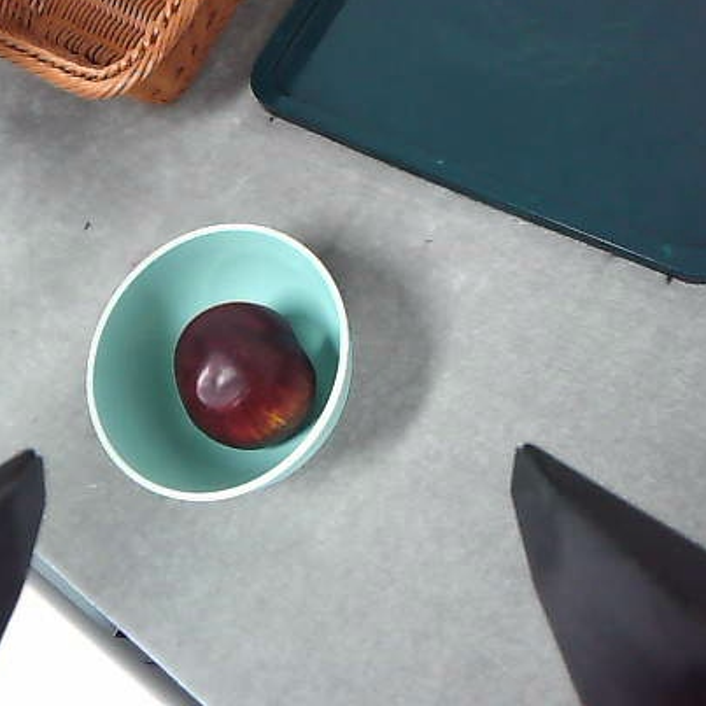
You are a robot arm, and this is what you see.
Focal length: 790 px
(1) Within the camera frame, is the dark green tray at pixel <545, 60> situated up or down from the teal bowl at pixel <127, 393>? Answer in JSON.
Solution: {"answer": "up"}
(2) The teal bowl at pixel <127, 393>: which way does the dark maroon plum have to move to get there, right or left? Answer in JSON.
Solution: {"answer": "left"}
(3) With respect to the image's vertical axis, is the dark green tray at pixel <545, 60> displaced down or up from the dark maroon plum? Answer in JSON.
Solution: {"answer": "up"}
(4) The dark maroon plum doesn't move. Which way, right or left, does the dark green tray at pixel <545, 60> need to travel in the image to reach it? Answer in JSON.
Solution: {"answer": "left"}
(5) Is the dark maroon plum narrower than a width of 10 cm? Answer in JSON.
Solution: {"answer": true}
